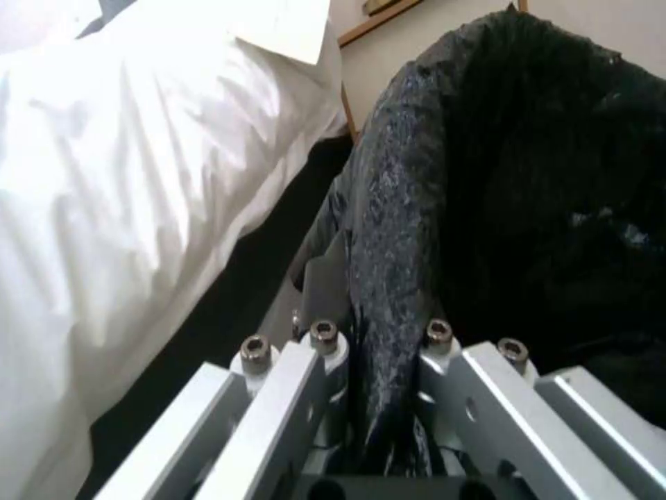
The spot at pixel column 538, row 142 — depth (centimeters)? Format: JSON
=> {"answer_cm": 16.9}
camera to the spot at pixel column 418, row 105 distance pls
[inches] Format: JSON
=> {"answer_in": 4.5}
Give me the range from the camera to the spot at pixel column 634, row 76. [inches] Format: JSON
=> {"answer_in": 6.2}
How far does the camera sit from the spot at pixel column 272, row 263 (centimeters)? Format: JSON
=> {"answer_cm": 60.1}
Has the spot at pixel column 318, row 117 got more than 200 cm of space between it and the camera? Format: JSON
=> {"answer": false}
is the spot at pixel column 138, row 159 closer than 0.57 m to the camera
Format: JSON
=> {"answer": true}
